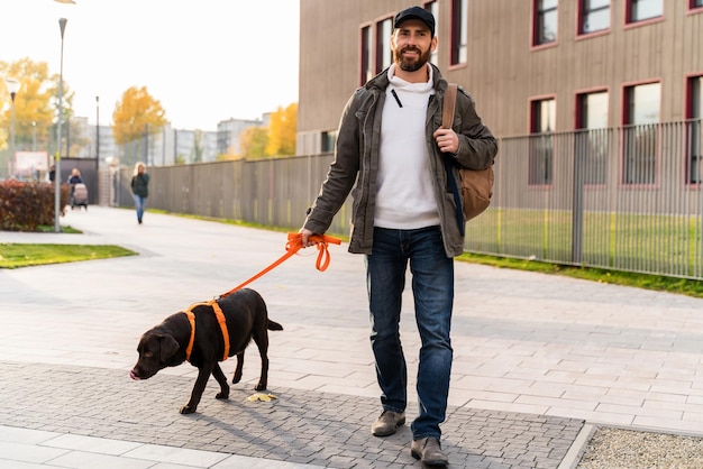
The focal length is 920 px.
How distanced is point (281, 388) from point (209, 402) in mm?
558

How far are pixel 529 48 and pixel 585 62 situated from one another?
75.2 inches

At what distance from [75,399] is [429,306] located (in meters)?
2.30

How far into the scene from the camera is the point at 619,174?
13102mm

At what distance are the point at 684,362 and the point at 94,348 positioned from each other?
4.54 m

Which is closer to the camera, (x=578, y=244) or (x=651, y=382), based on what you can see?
(x=651, y=382)

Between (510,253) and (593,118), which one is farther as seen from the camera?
(593,118)

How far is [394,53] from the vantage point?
179 inches

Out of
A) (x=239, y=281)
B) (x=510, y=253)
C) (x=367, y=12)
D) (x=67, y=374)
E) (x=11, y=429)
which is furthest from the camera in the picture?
(x=367, y=12)

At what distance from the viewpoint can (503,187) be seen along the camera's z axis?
53.0ft

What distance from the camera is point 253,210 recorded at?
2738cm

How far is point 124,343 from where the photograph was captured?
24.3 ft

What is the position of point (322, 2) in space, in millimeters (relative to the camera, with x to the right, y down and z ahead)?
(-1013, -8206, 32688)

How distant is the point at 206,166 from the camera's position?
3206 cm

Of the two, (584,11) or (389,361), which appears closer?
(389,361)

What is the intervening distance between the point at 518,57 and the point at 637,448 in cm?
2054

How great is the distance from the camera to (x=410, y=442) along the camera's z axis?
15.4ft

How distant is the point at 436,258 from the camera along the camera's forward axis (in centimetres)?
451

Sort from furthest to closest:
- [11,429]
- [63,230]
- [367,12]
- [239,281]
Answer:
[367,12], [63,230], [239,281], [11,429]

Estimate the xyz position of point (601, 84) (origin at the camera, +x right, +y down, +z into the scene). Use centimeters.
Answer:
(591, -355, 2186)

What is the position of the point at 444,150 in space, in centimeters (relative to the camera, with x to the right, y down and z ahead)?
(44, -39, 435)

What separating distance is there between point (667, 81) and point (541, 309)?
1185 centimetres

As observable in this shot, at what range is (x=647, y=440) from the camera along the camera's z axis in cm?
474
